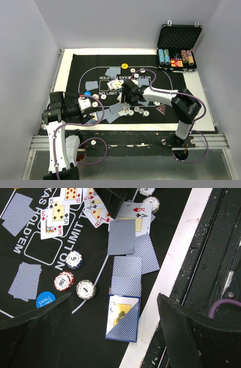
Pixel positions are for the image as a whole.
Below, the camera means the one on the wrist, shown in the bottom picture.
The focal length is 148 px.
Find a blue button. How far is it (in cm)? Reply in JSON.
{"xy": [46, 299], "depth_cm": 34.5}
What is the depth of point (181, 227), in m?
0.332
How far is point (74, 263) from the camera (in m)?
0.341
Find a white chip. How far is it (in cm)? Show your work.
Position in the image: (86, 289)
Edge pixels: (78, 282), (92, 297)
Size in pixels = sqrt((92 - 78)^2 + (297 - 282)^2) = 21 px
Physical size: about 4.6 cm
Distance from the camera = focal length * physical size / size in pixels = 148 * 4.6 / 21 = 32.4 cm
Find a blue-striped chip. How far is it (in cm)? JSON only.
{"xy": [74, 259], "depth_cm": 34.3}
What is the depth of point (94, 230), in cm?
36.3
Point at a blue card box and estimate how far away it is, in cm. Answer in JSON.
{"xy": [123, 317], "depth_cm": 29.6}
